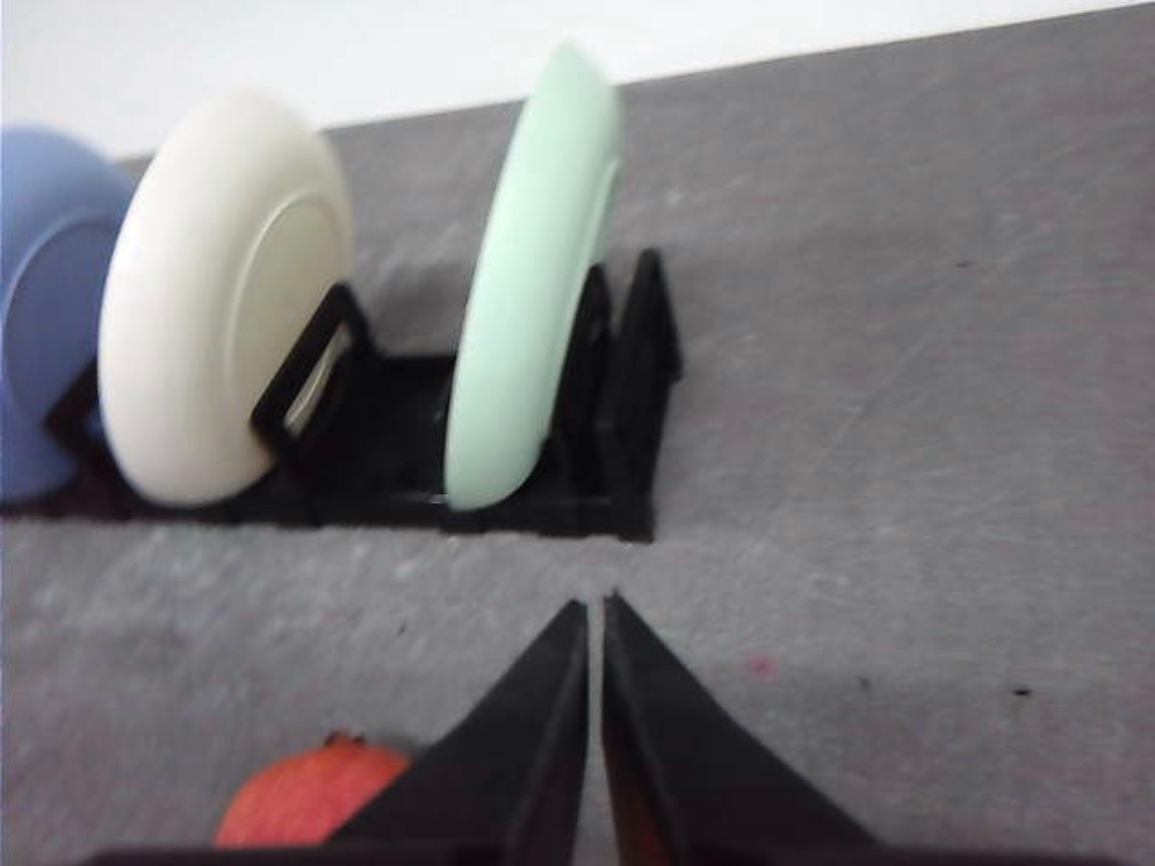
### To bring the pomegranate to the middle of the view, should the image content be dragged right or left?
right

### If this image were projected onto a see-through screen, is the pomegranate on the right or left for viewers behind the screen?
right

